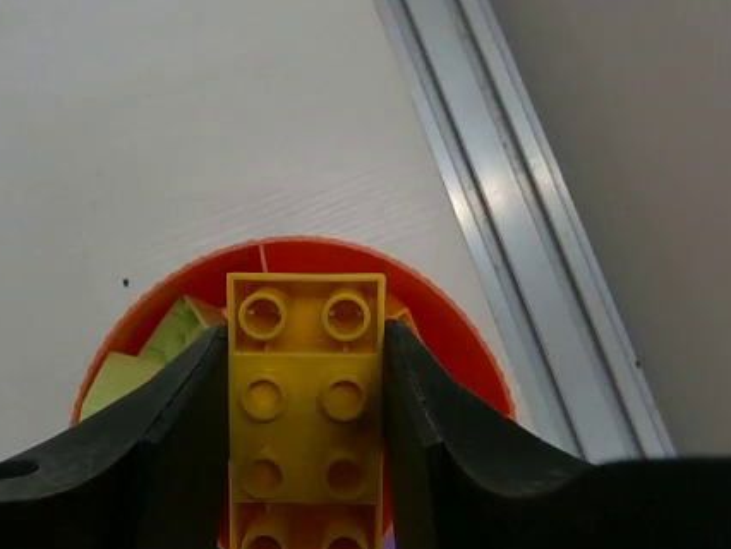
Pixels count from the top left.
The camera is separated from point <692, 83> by 283 mm.
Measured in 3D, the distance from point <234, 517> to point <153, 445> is 62 mm.
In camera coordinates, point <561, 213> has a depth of 369 mm.
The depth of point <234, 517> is 137 mm.
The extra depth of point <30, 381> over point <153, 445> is 220 mm.
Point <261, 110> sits 335 mm from the camera.
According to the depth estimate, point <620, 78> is 322 mm from the camera.
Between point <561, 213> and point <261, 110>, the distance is 168 mm.
